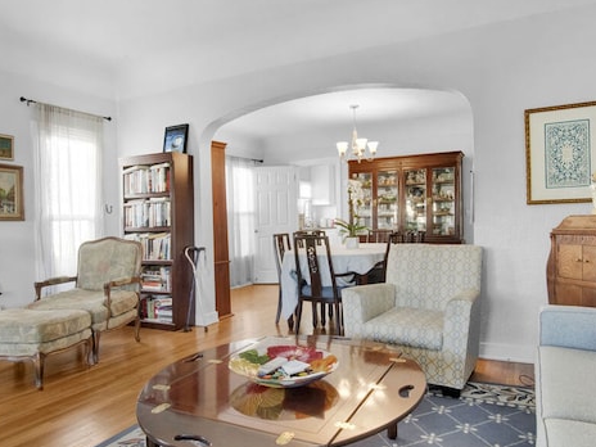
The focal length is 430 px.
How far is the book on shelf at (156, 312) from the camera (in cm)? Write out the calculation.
Opposite edges: (141, 310), (172, 310)
Actual size ≈ 31.6 cm
Apparent size = 172 − 141 = 31 px
Distance from the camera = focal length × actual size / apparent size = 430 × 31.6 / 31 = 438.3 cm
